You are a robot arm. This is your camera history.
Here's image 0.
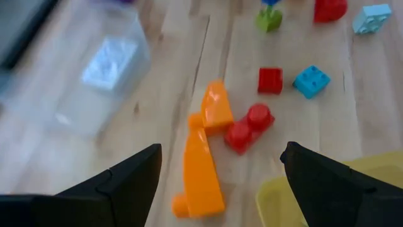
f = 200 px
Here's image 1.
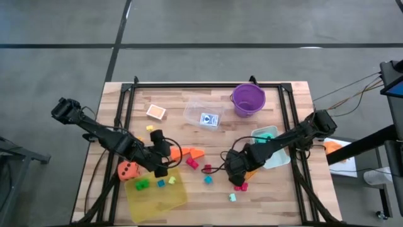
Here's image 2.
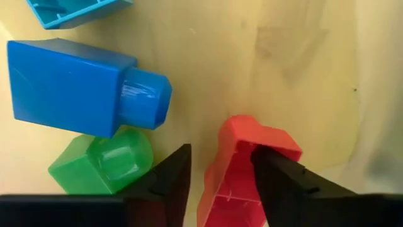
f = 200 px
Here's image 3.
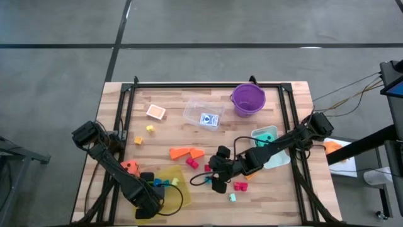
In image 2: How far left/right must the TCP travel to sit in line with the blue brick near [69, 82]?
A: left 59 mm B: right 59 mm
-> A: left 59 mm
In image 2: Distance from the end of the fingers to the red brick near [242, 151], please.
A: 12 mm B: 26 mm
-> A: 12 mm
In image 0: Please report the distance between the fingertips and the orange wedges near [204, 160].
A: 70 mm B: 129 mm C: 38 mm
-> B: 129 mm
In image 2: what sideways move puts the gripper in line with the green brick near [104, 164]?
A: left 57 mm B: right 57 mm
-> A: left 57 mm
